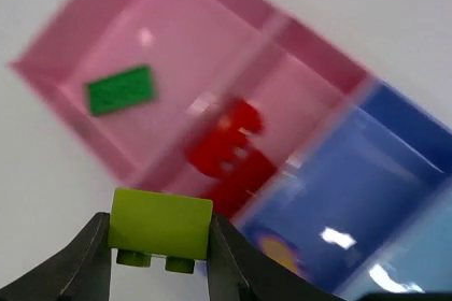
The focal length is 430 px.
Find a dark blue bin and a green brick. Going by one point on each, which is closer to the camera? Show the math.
Dark blue bin: at (323, 219), depth ~ 32.2 cm
Green brick: at (129, 88), depth ~ 37.6 cm
Depths: 32.2 < 37.6
Closer: dark blue bin
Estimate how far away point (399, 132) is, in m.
0.304
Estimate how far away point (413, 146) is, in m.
0.306
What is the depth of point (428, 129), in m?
0.261
